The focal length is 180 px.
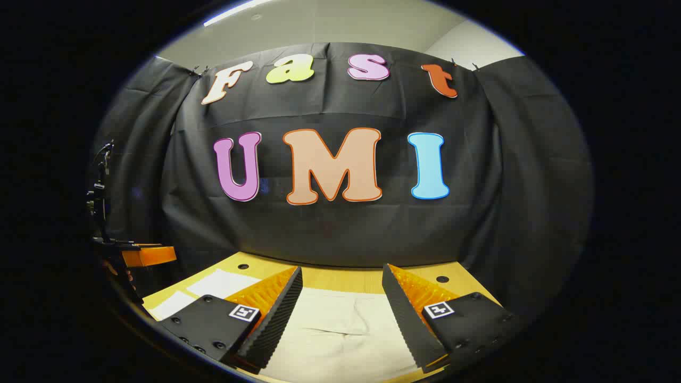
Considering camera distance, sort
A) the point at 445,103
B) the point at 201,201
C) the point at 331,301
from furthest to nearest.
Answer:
the point at 201,201
the point at 445,103
the point at 331,301

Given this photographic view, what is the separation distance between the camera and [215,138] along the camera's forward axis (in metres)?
0.536

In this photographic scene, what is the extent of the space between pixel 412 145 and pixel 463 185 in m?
0.271

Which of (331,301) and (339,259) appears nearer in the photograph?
(331,301)

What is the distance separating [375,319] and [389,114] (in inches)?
28.42

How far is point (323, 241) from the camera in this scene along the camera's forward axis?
1.976ft

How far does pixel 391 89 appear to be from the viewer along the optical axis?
1.626 ft

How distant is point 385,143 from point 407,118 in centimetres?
14.2

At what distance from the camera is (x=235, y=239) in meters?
0.638

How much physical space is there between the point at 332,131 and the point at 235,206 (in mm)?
491

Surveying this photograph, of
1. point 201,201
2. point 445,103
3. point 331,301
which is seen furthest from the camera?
point 201,201

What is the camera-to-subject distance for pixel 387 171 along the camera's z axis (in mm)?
540

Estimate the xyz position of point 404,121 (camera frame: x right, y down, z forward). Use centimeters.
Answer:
(22.3, -29.9, 51.2)

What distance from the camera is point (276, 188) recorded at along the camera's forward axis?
562 mm

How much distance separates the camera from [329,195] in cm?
55.9

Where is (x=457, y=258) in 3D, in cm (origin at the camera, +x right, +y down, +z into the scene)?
(52.3, 31.8, 58.5)

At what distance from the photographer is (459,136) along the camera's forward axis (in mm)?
503

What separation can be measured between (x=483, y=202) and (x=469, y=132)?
33.4 cm

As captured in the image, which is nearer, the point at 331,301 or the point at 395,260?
the point at 331,301

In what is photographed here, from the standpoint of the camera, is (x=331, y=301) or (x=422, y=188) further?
(x=422, y=188)

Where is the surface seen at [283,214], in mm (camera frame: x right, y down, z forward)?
(-204, 72, 584)

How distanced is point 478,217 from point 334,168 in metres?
0.634

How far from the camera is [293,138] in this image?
52.6cm
